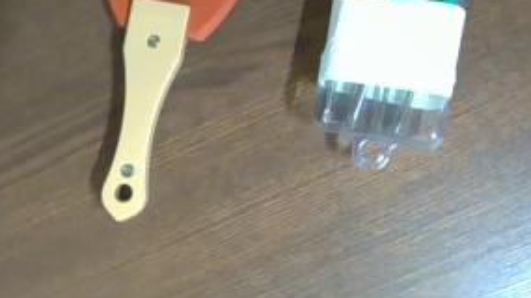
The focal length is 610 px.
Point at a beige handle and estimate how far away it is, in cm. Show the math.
Pixel: (157, 25)
Edge pixels: (127, 218), (161, 1)
Apparent span = √((161 − 127)² + (218 − 1)²) = 220 px
Actual span ≈ 12.7 cm
Distance = focal length × actual span ÷ apparent span = 610 × 12.7 ÷ 220 = 35.2 cm
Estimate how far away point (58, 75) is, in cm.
37.4
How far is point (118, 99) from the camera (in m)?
0.369
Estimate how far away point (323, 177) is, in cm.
35.3
